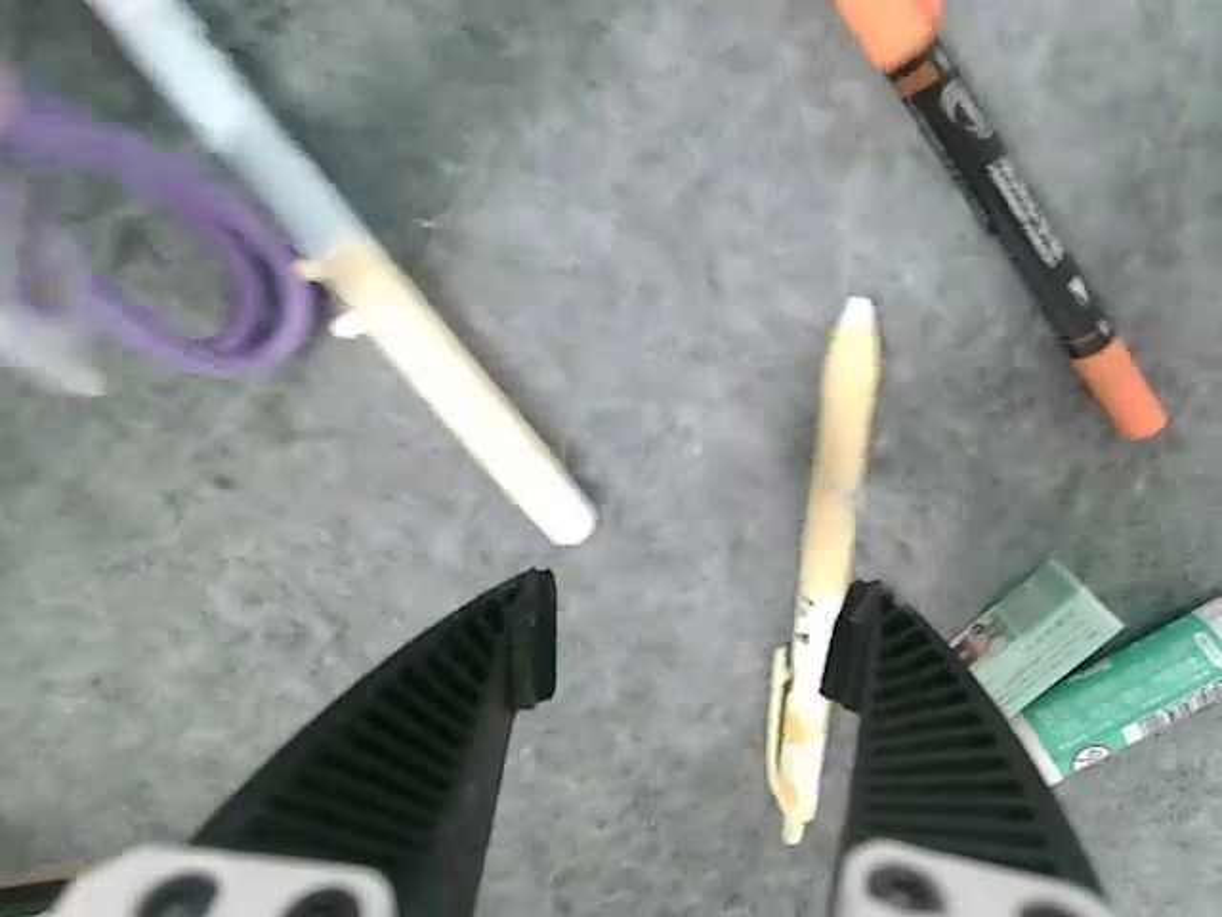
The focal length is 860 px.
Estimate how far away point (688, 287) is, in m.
0.188
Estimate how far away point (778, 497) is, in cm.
20.6
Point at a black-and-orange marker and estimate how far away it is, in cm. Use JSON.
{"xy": [1012, 193], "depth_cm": 18.0}
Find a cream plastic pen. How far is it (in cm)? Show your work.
Position in the image: (825, 556)
Edges: (799, 566), (854, 574)
Size in the image = sqrt((854 - 799)^2 + (574 - 566)^2) = 56 px
Physical size: about 1.3 cm
Depth = focal length * physical size / size in the image = 860 * 1.3 / 56 = 20.0 cm
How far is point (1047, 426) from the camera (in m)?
0.205
